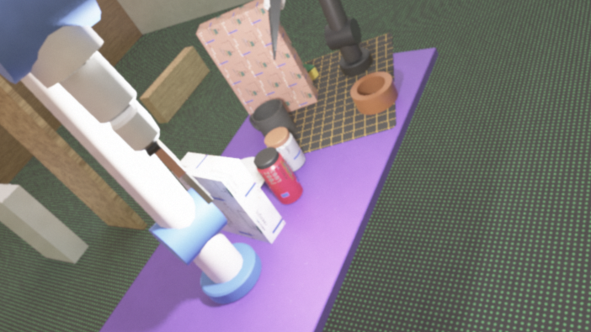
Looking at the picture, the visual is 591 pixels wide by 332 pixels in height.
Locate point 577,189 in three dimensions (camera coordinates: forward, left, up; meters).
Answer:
(1.792, -1.000, -0.084)

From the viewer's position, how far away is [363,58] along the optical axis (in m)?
1.413

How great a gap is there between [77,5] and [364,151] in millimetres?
791

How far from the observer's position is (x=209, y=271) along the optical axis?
102.1 cm

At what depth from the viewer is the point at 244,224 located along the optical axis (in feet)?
3.645

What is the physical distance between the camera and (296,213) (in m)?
1.144

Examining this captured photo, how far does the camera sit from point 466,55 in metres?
2.644

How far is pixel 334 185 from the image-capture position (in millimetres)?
1153

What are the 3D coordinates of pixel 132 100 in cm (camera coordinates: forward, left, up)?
(56.6, 17.8, 7.2)

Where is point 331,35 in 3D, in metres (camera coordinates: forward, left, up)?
(1.378, -0.097, 0.353)

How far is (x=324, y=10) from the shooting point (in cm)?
134.6

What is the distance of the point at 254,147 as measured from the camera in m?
1.413

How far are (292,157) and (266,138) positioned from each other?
7.8cm

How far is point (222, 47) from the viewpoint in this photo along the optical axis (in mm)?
1330

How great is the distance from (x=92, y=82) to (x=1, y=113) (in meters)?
2.276

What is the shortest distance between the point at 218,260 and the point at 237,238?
0.560ft
